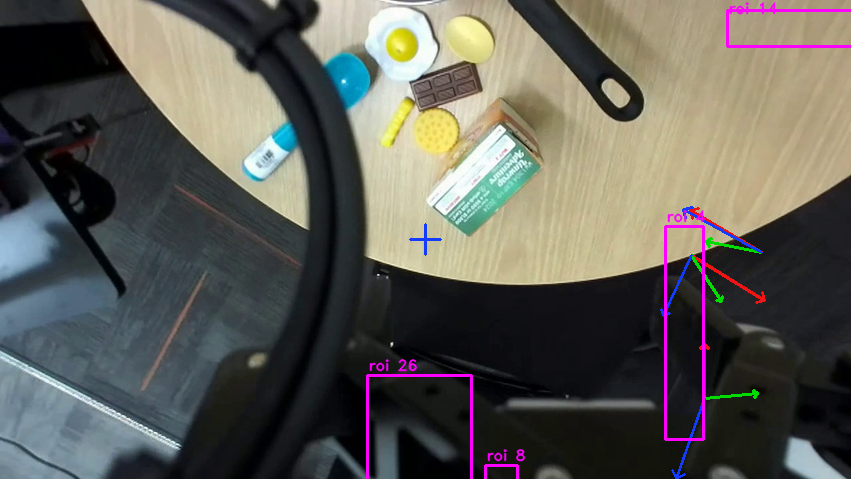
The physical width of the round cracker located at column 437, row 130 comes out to 47 mm.
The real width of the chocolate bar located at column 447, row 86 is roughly 33 mm.
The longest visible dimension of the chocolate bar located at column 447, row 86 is 66 mm.
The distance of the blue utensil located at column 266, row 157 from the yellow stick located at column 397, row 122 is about 142 mm.
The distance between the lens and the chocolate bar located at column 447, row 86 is 479 mm.
